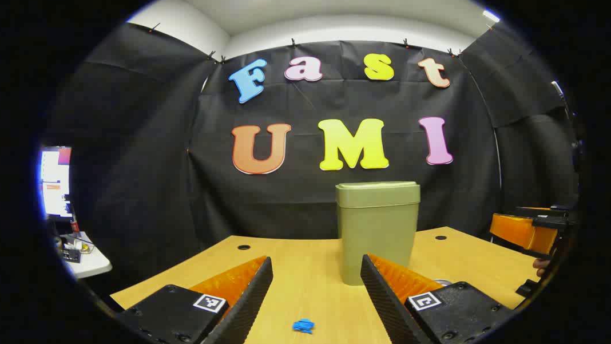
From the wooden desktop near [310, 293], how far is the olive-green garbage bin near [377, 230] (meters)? 0.229 metres.
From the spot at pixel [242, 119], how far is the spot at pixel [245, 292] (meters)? 0.943 metres.
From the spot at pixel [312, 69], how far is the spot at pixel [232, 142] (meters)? 0.646 metres.
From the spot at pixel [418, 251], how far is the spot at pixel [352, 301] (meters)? 0.354 metres.
